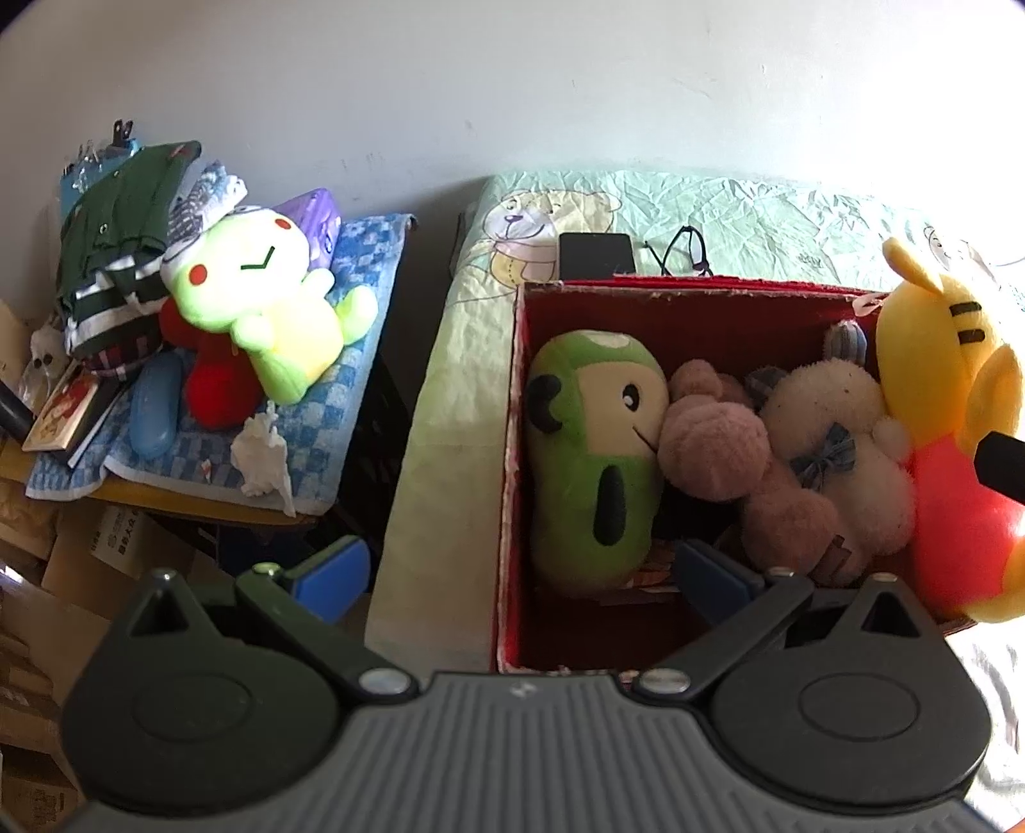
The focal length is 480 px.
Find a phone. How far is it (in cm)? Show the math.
Position in the image: (596, 253)
Edge pixels: (558, 256), (633, 256)
Span in the image = 633 − 558 = 75 px
Actual span ≈ 7.2 cm
Depth = focal length × actual span ÷ span in the image = 480 × 7.2 ÷ 75 = 46.1 cm
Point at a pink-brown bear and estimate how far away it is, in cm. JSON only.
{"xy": [718, 448], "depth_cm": 16.4}
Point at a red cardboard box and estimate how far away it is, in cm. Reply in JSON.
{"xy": [513, 448], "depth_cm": 18.5}
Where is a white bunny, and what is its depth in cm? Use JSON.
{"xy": [833, 416], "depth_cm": 20.0}
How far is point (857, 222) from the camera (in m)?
0.483
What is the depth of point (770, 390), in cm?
25.5
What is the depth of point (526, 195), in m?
0.531
